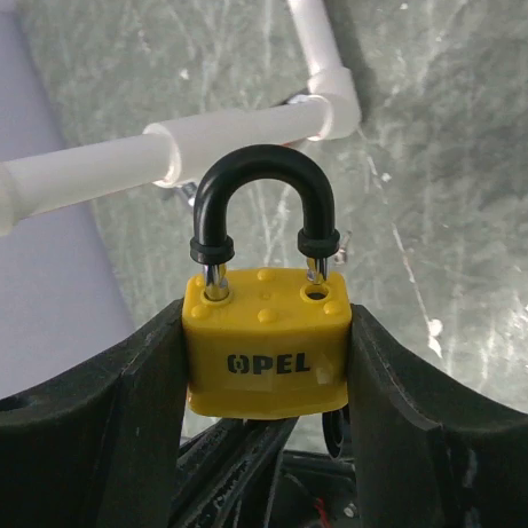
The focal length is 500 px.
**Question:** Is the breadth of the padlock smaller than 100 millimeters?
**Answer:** yes

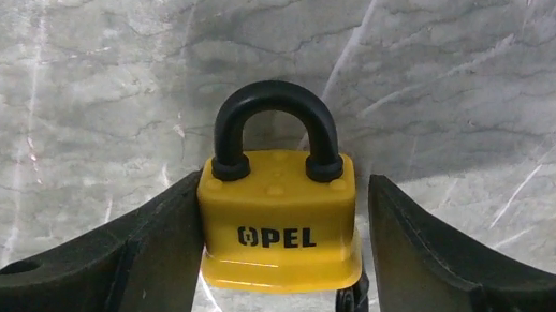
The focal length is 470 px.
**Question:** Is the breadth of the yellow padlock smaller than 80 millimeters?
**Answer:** yes

